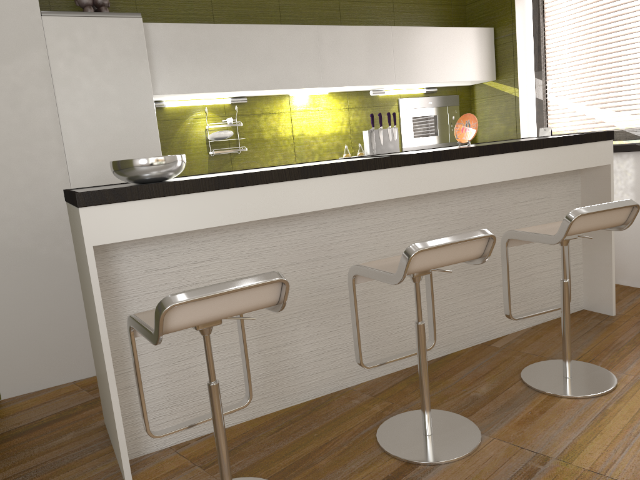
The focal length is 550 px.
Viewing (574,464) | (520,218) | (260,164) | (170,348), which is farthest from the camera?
(260,164)

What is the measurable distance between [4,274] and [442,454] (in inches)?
97.1

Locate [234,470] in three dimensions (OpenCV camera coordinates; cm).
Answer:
(-33, 90, 216)

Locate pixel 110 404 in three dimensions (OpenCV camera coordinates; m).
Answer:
(-0.82, 0.64, 2.16)

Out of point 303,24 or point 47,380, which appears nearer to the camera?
point 47,380

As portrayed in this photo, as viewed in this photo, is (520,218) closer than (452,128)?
Yes

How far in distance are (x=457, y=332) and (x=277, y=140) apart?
2016 mm

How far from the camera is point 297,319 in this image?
8.62ft

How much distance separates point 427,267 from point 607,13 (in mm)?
3183

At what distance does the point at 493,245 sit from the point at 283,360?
3.73ft

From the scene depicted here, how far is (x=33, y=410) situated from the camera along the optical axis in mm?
2907

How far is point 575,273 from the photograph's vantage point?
3546 mm

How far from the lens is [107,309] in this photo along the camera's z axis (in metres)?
2.22

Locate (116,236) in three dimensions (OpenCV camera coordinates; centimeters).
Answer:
(-74, -1, 201)

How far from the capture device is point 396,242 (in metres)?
2.86

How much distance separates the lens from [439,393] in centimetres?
264

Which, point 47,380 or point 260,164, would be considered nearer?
point 47,380

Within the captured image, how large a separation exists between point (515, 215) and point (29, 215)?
276cm

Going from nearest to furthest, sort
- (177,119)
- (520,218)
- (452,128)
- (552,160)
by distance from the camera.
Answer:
(552,160) → (520,218) → (177,119) → (452,128)

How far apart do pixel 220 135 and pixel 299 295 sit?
67.0 inches

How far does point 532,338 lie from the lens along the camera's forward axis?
10.5ft

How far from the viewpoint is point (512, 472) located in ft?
6.46

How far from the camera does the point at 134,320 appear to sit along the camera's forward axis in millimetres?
1711
